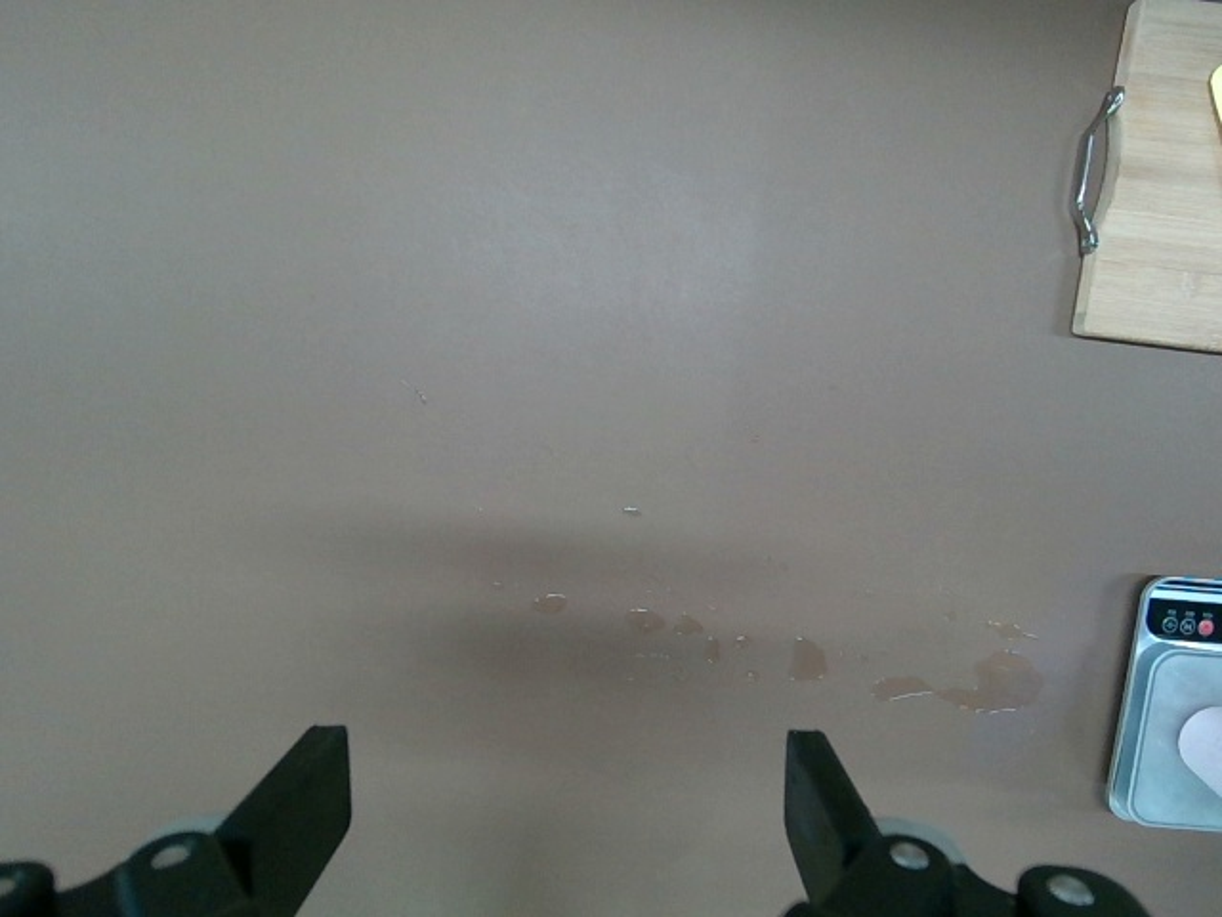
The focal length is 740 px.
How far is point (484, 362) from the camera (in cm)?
55.1
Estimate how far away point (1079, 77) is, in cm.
53.6
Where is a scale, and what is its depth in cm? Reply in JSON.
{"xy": [1165, 784], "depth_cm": 57.2}
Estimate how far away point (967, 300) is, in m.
0.555
